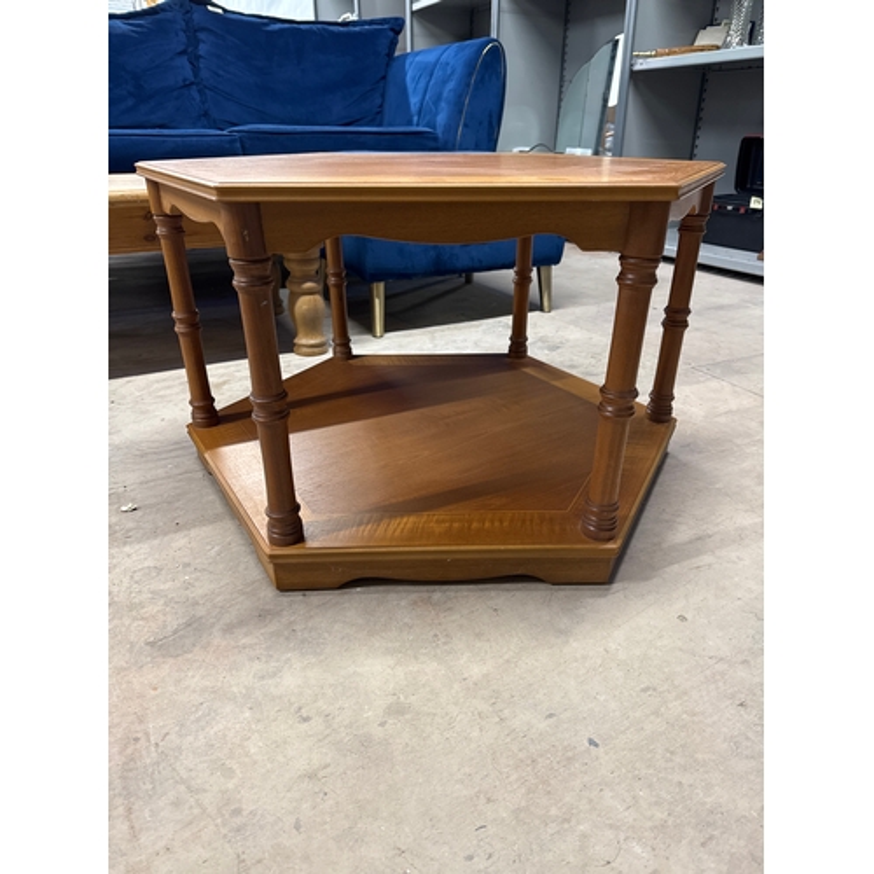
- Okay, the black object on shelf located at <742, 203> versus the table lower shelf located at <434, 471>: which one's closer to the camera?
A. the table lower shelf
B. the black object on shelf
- A
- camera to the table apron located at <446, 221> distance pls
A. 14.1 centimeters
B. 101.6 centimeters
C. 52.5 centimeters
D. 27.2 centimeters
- B
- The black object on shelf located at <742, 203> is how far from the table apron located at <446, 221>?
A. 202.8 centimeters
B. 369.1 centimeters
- A
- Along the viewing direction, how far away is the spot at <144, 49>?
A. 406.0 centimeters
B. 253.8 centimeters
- B
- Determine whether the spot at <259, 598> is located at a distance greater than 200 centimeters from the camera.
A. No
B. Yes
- A
